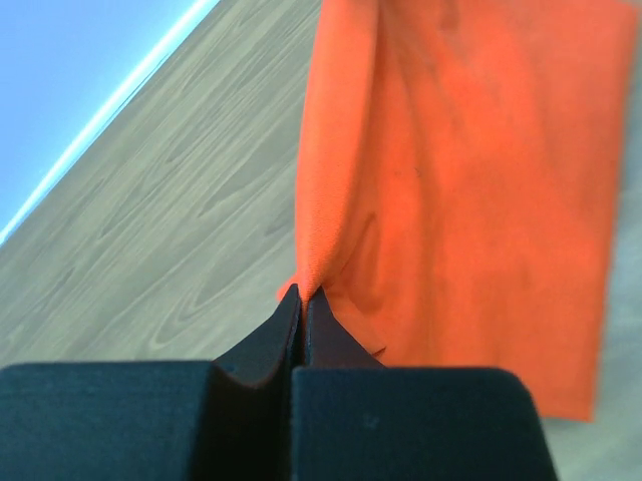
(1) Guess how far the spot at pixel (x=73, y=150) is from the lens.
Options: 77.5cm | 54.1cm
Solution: 54.1cm
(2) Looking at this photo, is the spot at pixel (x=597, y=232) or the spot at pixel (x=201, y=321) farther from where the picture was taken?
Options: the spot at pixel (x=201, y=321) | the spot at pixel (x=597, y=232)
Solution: the spot at pixel (x=201, y=321)
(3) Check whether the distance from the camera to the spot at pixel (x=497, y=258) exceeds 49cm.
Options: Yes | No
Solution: No
